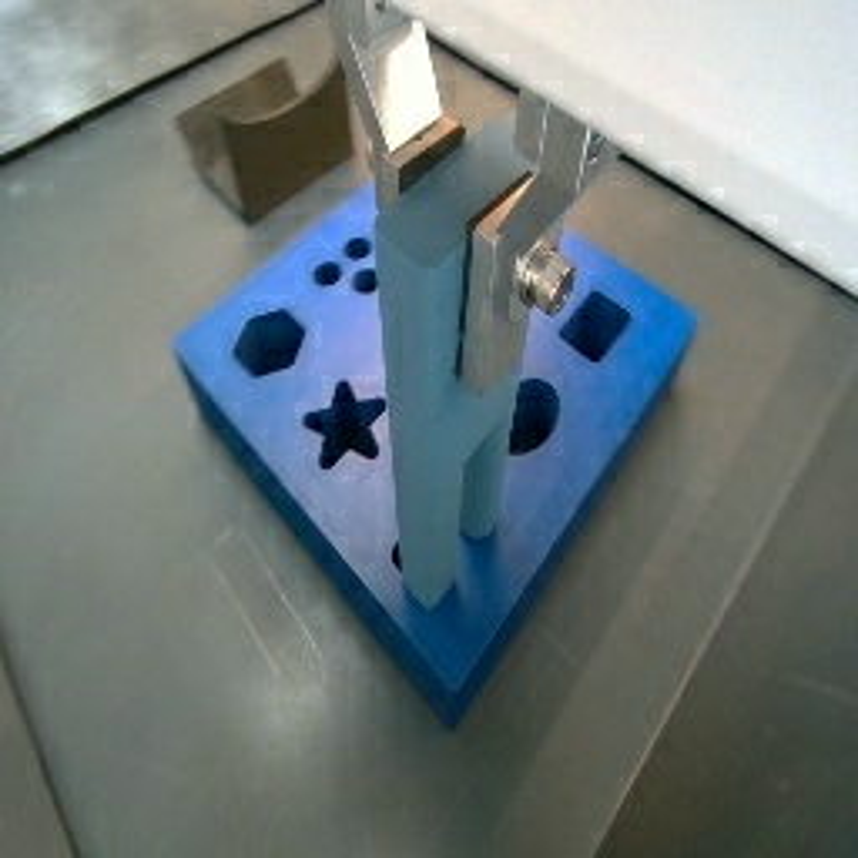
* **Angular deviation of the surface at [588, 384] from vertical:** 89 deg
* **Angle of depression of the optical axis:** 53 deg
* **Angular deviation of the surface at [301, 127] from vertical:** 3 deg
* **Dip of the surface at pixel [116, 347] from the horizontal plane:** 0 deg
